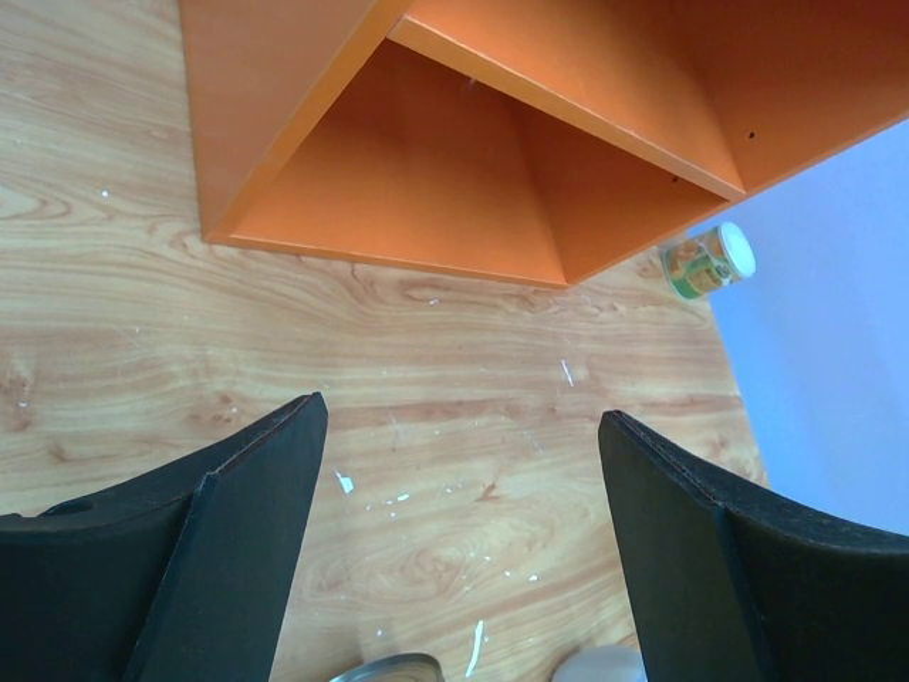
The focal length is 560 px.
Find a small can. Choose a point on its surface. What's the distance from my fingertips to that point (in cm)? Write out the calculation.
Where the fingertips would meet: at (460, 415), depth ≈ 14.9 cm
Small can: at (715, 259), depth ≈ 68.2 cm
Ahead = object depth - fingertip depth = 68.2 - 14.9 = 53.3 cm
Right of the fingertips ≈ 31.2 cm
Down from the fingertips ≈ -12.6 cm
Total distance = sqrt(ahead^2 + right^2 + down^2) = sqrt(53.3^2 + 31.2^2 + (-12.6)^2) = 63.0 cm
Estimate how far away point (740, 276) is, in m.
0.684
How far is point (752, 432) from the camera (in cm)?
74.5
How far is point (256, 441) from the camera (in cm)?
10.9
